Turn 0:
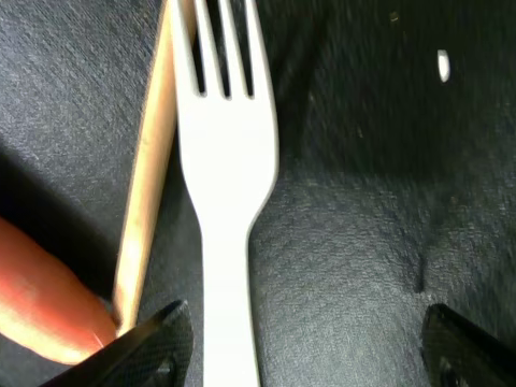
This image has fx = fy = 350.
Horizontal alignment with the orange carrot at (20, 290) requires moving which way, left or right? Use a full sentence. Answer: Relative to the gripper, the orange carrot at (20, 290) is on the left.
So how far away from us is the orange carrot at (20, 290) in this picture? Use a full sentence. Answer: The image puts the orange carrot at (20, 290) at a depth of 9.7 centimetres.
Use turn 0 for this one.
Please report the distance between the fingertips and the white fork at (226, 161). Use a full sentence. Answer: The separation between the fingertips and the white fork at (226, 161) measures 4.8 centimetres.
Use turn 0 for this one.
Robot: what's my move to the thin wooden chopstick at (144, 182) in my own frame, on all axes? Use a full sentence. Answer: The three-part move needed to put the fingertips on the thin wooden chopstick at (144, 182) is 4.5 centimetres left, 3.3 centimetres up and 1.7 centimetres forward.
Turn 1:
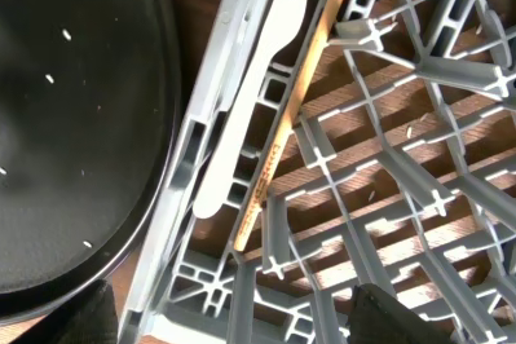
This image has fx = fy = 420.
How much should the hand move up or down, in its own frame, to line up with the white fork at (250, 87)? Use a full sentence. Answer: Relative to where the jaws point in the wrist view, the white fork at (250, 87) is 0.5 centimetres up.
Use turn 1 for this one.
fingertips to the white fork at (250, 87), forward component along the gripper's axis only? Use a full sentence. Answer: The fingertips would draw even with the white fork at (250, 87) after a forward move of 15.9 centimetres.
